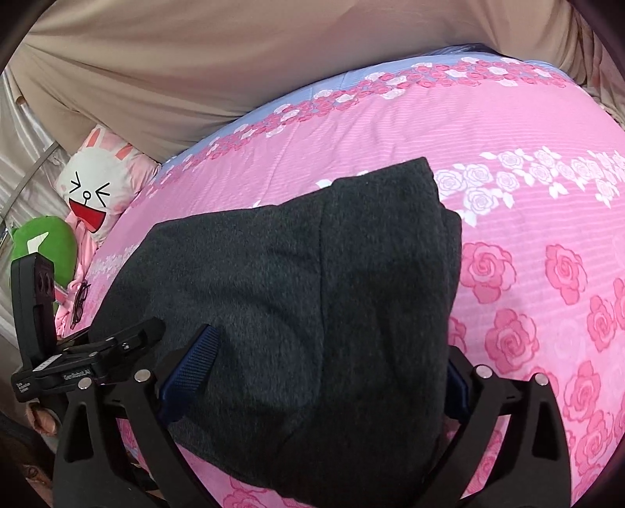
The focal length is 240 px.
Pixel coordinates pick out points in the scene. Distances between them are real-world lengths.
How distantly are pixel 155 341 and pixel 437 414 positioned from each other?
188 millimetres

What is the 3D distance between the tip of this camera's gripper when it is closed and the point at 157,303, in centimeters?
14.4

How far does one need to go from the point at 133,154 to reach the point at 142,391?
0.855 metres

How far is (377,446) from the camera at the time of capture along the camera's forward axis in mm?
62

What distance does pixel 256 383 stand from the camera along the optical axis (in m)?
0.103

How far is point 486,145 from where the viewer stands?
0.148 metres

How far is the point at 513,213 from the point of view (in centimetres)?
11.1

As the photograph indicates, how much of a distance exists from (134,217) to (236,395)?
1.886 ft

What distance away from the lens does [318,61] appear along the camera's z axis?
0.352m

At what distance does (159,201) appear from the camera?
427 mm

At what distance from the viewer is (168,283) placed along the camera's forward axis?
18.3 centimetres

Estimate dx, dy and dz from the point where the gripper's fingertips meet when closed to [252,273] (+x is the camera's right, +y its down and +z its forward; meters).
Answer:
(-0.036, -0.026, 0.010)

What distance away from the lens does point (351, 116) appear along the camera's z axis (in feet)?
0.867

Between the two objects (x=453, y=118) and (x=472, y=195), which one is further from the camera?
(x=453, y=118)

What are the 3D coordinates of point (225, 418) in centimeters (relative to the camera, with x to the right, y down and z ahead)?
(-4.5, 8.4, 9.7)

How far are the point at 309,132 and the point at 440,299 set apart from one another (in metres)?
0.276

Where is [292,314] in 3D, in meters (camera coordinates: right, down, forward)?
(-0.010, 0.029, 0.117)

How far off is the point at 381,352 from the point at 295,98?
478 millimetres

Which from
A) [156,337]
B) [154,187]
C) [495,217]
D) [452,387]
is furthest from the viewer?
[154,187]

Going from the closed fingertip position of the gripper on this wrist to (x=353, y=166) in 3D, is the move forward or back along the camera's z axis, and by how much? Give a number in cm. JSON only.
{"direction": "forward", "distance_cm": 6.9}

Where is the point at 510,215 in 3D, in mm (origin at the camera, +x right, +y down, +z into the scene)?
(126, -25, 111)

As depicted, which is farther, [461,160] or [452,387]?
[461,160]

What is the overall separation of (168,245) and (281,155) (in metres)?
0.169

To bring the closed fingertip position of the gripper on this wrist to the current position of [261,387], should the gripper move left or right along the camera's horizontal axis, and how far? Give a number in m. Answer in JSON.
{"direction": "left", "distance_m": 0.025}

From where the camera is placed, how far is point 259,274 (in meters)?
0.137

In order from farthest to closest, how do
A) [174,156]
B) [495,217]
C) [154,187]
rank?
[174,156] > [154,187] > [495,217]

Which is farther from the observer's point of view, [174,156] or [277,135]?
[174,156]
